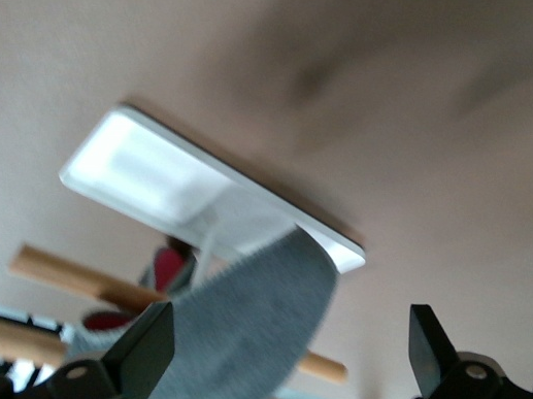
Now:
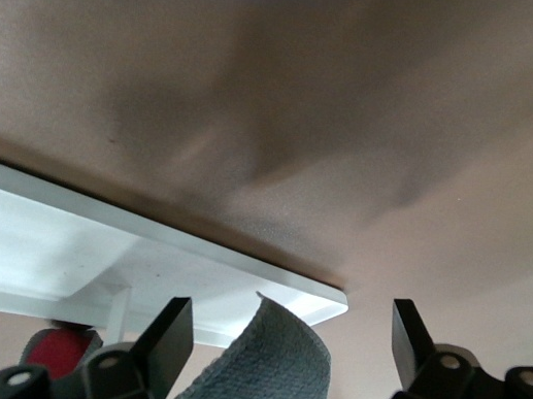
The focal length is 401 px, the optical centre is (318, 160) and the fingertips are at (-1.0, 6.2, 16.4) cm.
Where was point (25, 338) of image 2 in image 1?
[151, 252]
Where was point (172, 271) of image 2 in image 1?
[245, 211]
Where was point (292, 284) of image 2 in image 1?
[323, 232]
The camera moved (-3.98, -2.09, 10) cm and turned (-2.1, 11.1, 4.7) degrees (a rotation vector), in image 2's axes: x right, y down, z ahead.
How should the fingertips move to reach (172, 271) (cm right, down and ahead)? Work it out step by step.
Match in image 1: (245, 211)
Lens distortion: small
Without the rotation = (245, 211) rotated by (2.1, -11.1, -4.7) degrees = (165, 208)
Parallax in y = 208 - 271 = -63 px
Pixels from centre = 208 - 160 = 48 px
Depth = (focal length * move down - pixels from centre * move ahead) / parallax = (401 * (-2.09) - 48 * 10) / (-63) = (-838.09 - 480) / (-63) = -1318.09 / (-63) = 20.9 cm
Right of the camera = (x - centre x) * depth / focal length = (172 - 318) * 20.9 / 401 = -7.6 cm
Down from the camera = (y - centre y) * depth / focal length = (271 - 160) * 20.9 / 401 = 5.8 cm
From the fingertips = (right, down, depth) - fingertips = (-7.6, 5.8, 20.9) - (-1.0, 6.2, 16.4) = (-6.6, -0.4, 4.5) cm
Would closing now pinch that exact spot? no
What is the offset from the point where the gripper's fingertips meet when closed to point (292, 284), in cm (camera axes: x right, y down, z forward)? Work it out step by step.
Match in image 1: (323, 232)
Lens distortion: small
Without the rotation = (323, 232) rotated by (2.1, -11.1, -4.7) degrees = (250, 220)
Parallax in y = 220 - 284 = -64 px
Pixels from centre = 220 - 160 = 60 px
Depth = (focal length * move down - pixels from centre * move ahead) / parallax = (401 * (-2.09) - 60 * 10) / (-64) = (-838.09 - 600) / (-64) = -1438.09 / (-64) = 22.5 cm
Right of the camera = (x - centre x) * depth / focal length = (292 - 318) * 22.5 / 401 = -1.5 cm
Down from the camera = (y - centre y) * depth / focal length = (284 - 160) * 22.5 / 401 = 7.0 cm
From the fingertips = (right, down, depth) - fingertips = (-1.5, 7.0, 22.5) - (-1.0, 6.2, 16.4) = (-0.5, 0.8, 6.1) cm
Would closing now pinch that exact spot? no
